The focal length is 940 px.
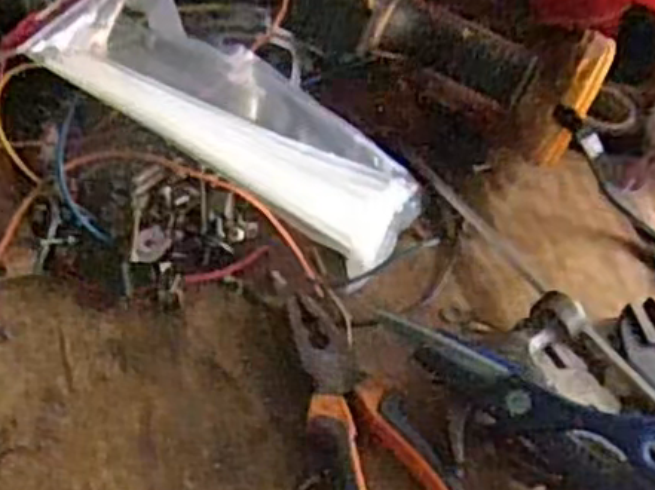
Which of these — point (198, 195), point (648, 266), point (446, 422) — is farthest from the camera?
point (648, 266)

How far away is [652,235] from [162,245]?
0.288m

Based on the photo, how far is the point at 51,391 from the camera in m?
0.476

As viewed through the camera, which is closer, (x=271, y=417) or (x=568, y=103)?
(x=271, y=417)

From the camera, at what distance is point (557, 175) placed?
0.610 meters

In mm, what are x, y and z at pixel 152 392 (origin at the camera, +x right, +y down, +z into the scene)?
(-92, 78, 483)

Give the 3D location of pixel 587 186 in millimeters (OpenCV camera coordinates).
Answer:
(161, -36, 607)

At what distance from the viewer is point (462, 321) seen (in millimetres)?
531

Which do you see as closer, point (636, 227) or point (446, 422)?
point (446, 422)

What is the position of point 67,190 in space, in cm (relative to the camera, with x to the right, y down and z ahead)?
(-14.0, -3.0, 49.8)

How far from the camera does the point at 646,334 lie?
1.691 feet

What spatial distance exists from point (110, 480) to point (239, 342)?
0.342 ft

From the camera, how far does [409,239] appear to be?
56.5 cm

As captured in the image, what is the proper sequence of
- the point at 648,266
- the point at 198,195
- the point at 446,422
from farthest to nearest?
the point at 648,266
the point at 198,195
the point at 446,422

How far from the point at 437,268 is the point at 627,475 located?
16.9 centimetres

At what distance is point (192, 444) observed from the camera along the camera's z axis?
1.526ft

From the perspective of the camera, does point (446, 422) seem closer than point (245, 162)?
Yes

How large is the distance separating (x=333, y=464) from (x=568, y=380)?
134mm

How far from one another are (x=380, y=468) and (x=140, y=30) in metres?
0.275

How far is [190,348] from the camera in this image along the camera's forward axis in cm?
50.2

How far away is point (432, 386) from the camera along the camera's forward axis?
47.3cm

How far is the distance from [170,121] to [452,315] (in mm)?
191

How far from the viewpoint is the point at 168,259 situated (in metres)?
0.525
